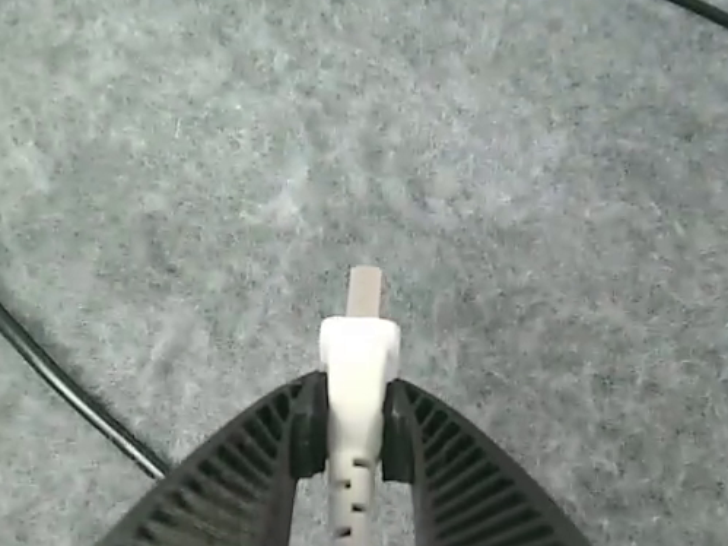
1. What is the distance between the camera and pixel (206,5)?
roughly 21.1cm
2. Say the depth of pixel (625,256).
roughly 20.7cm
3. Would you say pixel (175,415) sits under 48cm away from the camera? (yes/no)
yes
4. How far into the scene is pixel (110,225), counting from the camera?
roughly 19.8cm
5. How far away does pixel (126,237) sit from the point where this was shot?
roughly 19.8cm
